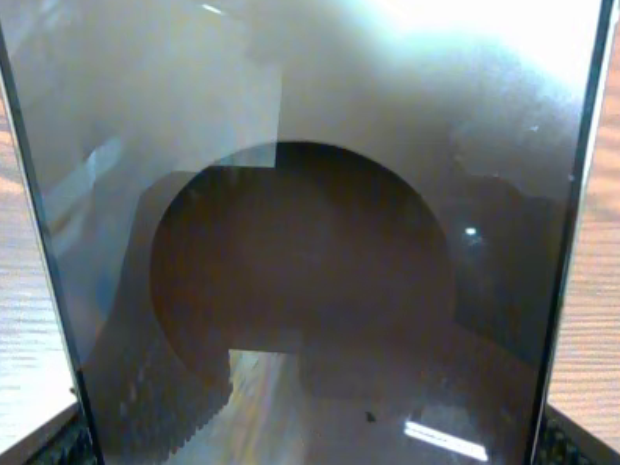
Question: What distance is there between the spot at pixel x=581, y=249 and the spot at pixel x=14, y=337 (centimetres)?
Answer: I get 25.2 centimetres.

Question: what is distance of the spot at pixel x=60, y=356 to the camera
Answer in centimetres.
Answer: About 19.3 centimetres.

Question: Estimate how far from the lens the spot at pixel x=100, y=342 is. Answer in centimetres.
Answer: Approximately 7.6 centimetres.

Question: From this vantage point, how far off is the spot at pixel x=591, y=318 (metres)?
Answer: Maybe 0.251 metres.

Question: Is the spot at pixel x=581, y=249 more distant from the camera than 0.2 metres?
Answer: Yes

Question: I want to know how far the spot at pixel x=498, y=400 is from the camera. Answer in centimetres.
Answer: Roughly 8.0 centimetres.

